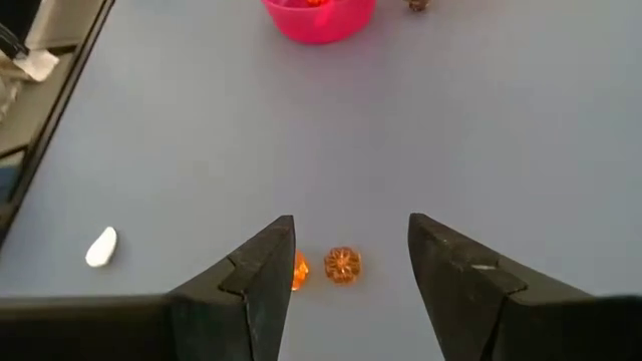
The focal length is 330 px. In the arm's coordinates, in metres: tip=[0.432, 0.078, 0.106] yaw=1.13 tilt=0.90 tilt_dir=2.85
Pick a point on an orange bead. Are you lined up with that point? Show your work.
Orange bead: pixel (342, 261)
Where the gripper would land if lowered vertically: (365, 294)
Offset right in the image ≈ -0.013 m
Offset up in the image ≈ 0.019 m
Image right, in the arm's axes = (cos(yaw), sin(yaw)) = (cos(1.13), sin(1.13)) = (0.427, 0.904)
Image up, in the arm's axes = (-sin(yaw), cos(yaw)) = (-0.904, 0.427)
Move = offset right * image right + offset up * image up = -0.013 * (0.427, 0.904) + 0.019 * (-0.904, 0.427) = (-0.023, -0.004) m
New position = tip + move = (0.432, 0.078) + (-0.023, -0.004) = (0.409, 0.074) m
Distance to move = sqrt((-0.023)^2 + (-0.004)^2) = 0.023 m
Lined up (within 0.02 m)? 0.023 >= 0.02, so no
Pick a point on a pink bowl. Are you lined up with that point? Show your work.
Pink bowl: pixel (322, 24)
Where the gripper would land if lowered vertically: (365, 294)
Offset right in the image ≈ -0.020 m
Offset up in the image ≈ 0.221 m
Image right, in the arm's axes = (cos(yaw), sin(yaw)) = (cos(1.13), sin(1.13)) = (0.427, 0.904)
Image up, in the arm's axes = (-sin(yaw), cos(yaw)) = (-0.904, 0.427)
Move = offset right * image right + offset up * image up = -0.020 * (0.427, 0.904) + 0.221 * (-0.904, 0.427) = (-0.208, 0.076) m
New position = tip + move = (0.432, 0.078) + (-0.208, 0.076) = (0.224, 0.154) m
Distance to move = sqrt((-0.208)^2 + 0.076^2) = 0.221 m
Lined up (within 0.02 m)? 0.221 >= 0.02, so no
